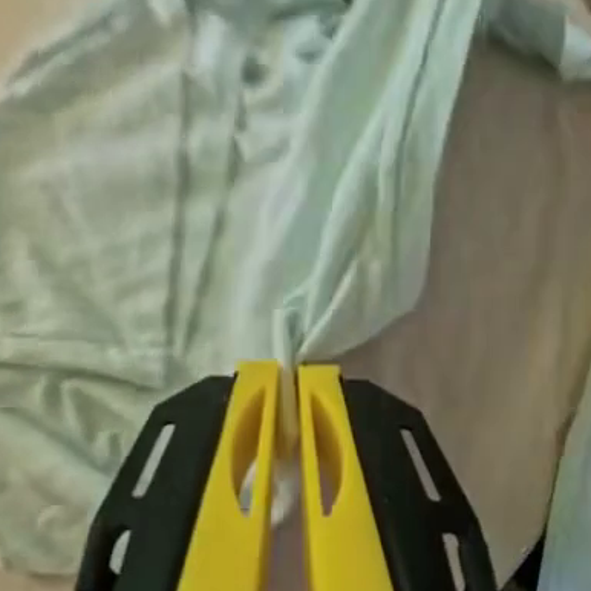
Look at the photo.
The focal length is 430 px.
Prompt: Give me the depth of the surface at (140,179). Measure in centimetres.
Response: approx. 24.7cm

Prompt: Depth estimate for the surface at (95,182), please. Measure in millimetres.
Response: approx. 247mm

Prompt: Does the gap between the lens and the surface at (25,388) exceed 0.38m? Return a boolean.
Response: false

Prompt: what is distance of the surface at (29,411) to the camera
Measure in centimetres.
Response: approx. 21.1cm

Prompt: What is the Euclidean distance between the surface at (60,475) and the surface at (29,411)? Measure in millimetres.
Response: approx. 41mm

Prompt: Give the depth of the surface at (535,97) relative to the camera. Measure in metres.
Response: approx. 0.289m

